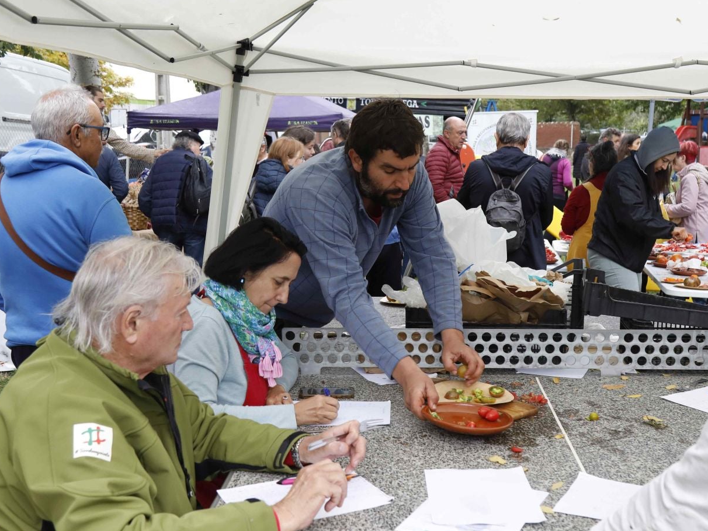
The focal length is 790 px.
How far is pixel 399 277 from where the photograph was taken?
20.2 ft

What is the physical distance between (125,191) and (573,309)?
18.5 feet

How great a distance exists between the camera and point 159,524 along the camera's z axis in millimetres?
1513

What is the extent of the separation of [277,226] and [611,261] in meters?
2.98

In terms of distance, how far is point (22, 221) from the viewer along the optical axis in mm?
3052

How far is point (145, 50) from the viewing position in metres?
3.39

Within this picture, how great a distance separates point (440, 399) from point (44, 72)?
13.6 metres

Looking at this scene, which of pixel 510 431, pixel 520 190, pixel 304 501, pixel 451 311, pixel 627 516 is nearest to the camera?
pixel 627 516

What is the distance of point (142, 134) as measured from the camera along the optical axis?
2255 cm

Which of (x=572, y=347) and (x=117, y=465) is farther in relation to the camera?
(x=572, y=347)

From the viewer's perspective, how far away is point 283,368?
2840 mm

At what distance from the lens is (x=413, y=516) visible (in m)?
1.75

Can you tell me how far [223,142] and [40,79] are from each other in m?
11.4

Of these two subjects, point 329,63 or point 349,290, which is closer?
point 349,290

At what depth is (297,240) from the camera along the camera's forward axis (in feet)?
8.70

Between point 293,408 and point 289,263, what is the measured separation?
504 mm

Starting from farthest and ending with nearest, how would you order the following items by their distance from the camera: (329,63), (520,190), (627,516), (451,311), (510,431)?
(520,190) → (329,63) → (451,311) → (510,431) → (627,516)

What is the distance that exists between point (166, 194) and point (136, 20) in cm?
361

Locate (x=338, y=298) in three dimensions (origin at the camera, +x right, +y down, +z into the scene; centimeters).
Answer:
(-5, 11, 269)

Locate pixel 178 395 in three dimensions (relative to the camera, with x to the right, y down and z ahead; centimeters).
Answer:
(-46, 34, 208)

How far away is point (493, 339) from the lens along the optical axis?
9.67ft

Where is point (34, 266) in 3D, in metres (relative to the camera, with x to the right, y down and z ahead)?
(-1.23, 0.00, 3.10)
